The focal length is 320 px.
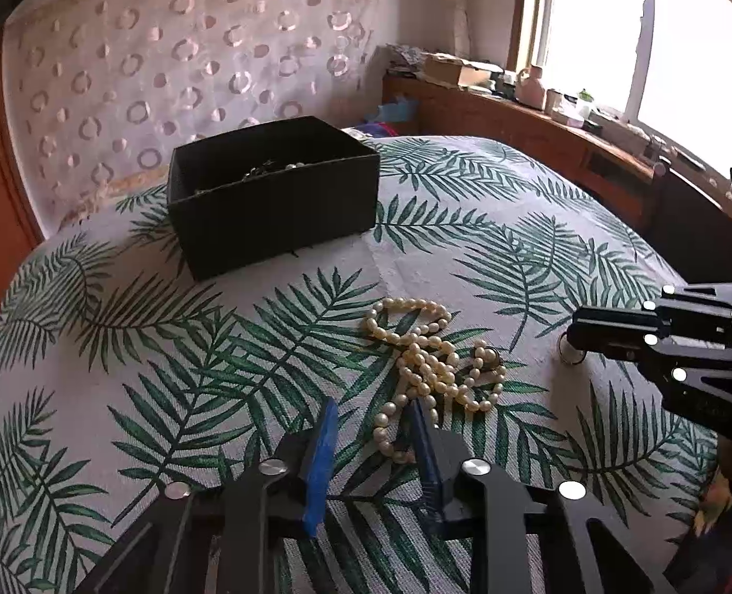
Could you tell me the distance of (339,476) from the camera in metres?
0.11

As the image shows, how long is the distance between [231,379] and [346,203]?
123 millimetres

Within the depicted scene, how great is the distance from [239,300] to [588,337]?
0.19 m

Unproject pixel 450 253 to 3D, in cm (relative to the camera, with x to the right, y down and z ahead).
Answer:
(5.5, -2.9, 20.6)

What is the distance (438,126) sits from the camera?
1.63 m

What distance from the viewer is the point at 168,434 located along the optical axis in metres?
0.11

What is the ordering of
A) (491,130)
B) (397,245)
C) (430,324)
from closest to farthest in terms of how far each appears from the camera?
(430,324), (397,245), (491,130)

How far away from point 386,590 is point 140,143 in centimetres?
215.9

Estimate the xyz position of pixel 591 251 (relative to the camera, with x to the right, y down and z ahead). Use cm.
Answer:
(19.5, -4.5, 22.7)

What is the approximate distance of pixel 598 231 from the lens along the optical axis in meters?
0.26

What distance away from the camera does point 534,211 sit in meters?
0.26

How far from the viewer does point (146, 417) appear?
0.12 meters

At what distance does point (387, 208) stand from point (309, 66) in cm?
197.7

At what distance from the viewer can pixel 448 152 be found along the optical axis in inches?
14.11

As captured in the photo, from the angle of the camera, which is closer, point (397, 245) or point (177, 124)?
point (397, 245)

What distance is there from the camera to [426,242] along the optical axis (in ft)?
0.70

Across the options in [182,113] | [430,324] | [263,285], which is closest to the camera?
[430,324]

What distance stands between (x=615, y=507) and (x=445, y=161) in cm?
34.7

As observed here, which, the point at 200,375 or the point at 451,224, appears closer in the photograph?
the point at 200,375

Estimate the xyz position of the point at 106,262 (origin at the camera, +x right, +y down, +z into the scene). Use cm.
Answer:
(-21.1, -3.4, 19.8)

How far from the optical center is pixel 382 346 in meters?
0.15

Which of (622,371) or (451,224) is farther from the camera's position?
(451,224)
